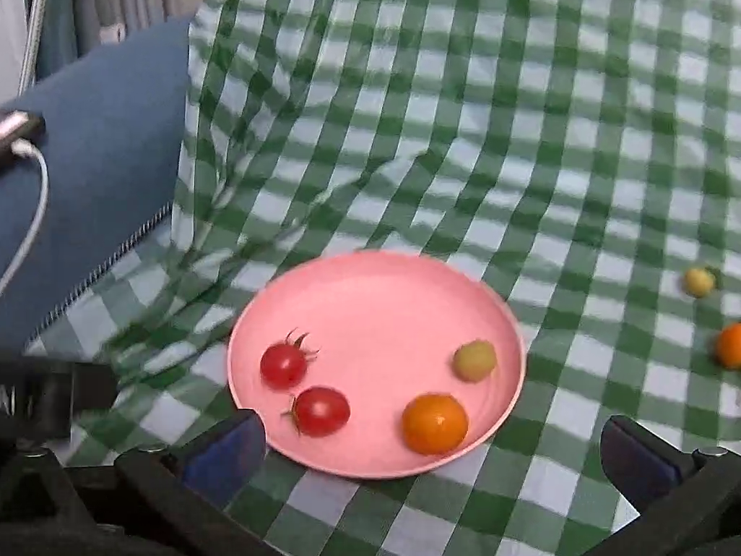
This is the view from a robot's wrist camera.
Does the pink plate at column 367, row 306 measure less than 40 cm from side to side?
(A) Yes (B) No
(A) Yes
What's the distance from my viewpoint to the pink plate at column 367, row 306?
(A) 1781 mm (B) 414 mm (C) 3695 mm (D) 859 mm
(B) 414 mm
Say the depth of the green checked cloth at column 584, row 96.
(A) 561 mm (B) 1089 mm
(A) 561 mm
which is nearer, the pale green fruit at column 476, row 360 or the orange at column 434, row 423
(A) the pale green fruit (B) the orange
(B) the orange
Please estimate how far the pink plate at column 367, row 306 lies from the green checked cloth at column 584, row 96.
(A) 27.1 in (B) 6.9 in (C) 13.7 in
(C) 13.7 in
